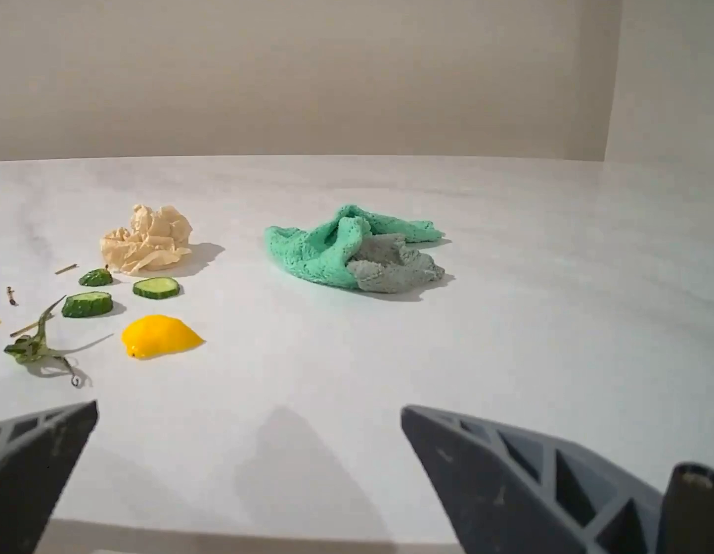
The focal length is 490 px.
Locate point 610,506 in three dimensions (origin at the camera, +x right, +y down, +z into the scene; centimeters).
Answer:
(3.8, 3.4, 7.2)

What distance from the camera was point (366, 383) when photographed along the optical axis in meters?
0.208

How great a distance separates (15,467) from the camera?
0.223 ft

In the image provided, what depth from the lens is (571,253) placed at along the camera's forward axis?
1.318 ft

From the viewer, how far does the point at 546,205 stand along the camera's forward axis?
57.6cm

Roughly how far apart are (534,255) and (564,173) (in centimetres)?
50.0

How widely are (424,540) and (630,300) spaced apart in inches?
9.52

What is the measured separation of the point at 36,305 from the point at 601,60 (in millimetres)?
1330

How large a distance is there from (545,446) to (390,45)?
1.120 m

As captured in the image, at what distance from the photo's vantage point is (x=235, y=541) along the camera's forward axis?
0.418 ft

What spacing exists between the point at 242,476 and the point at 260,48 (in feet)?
3.420

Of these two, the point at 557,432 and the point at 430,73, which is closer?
the point at 557,432

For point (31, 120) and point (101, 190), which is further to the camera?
point (31, 120)

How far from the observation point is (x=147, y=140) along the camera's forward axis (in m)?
1.025

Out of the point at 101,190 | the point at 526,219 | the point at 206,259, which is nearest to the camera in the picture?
the point at 206,259

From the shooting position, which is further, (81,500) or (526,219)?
(526,219)

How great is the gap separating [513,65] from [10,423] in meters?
1.257

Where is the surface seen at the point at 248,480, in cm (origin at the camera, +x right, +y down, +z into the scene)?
(-3.3, 6.5, 14.8)

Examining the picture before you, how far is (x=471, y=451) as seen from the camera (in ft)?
0.293

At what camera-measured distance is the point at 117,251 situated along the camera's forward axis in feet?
0.995

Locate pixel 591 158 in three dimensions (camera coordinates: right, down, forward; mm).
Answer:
(597, -297, 1262)

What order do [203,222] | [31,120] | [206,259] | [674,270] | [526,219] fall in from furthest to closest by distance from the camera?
1. [31,120]
2. [526,219]
3. [203,222]
4. [674,270]
5. [206,259]

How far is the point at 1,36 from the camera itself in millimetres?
872
